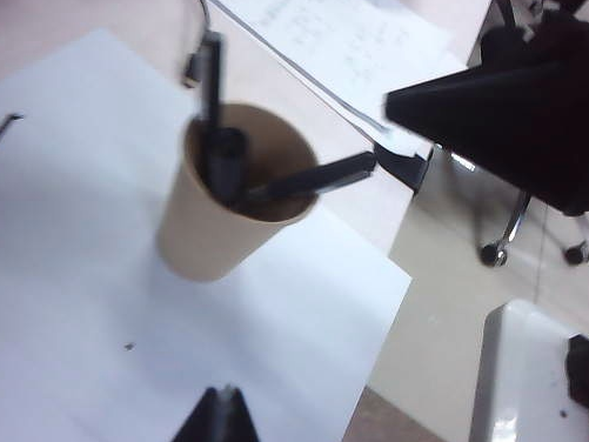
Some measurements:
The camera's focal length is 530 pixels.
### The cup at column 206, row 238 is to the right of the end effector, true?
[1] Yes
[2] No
2

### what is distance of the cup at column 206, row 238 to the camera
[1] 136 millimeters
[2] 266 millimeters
2

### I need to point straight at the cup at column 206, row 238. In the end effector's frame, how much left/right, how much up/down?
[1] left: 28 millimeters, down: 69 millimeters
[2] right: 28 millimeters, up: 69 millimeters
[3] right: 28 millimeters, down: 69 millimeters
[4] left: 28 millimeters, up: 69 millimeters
1

